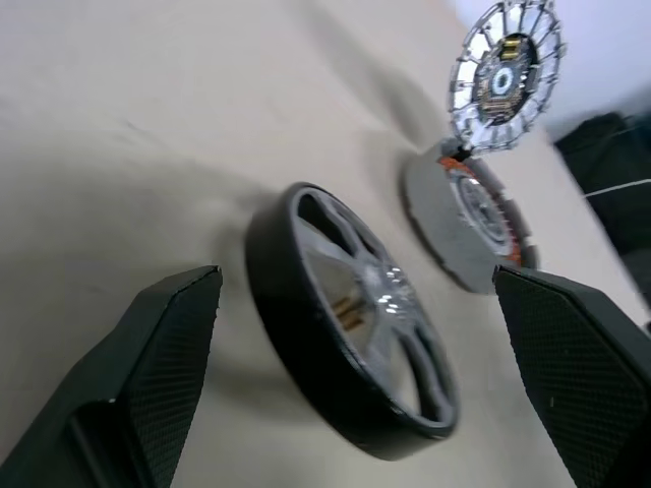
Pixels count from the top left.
1. Which of these two is further from the camera: point (481, 72), point (496, 276)?
point (481, 72)
2. Which of these two is further from the camera: point (427, 246), point (16, 359)?
point (427, 246)
3. Which of these two is further from the camera: point (333, 177), point (632, 139)?
point (632, 139)
